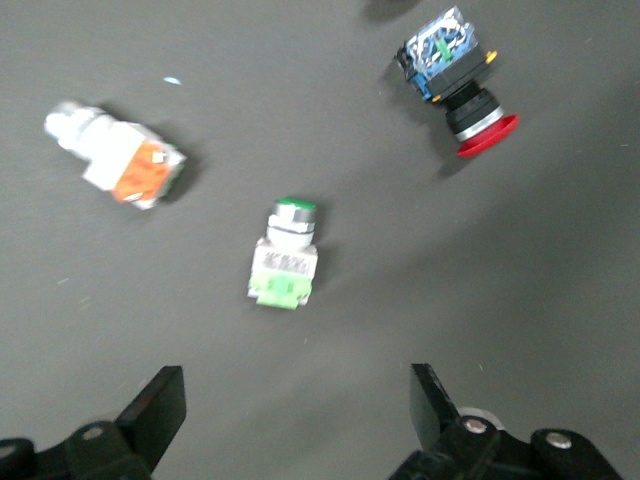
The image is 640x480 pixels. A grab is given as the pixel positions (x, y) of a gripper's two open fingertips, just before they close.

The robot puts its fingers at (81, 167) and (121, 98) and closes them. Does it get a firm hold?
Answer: Yes

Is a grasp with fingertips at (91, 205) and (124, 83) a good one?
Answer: Yes

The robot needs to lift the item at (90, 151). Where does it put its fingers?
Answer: [[98, 193], [148, 105]]

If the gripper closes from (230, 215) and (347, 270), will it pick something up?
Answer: Yes

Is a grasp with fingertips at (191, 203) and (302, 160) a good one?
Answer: No

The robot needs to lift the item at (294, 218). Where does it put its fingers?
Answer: [[240, 240], [331, 256]]

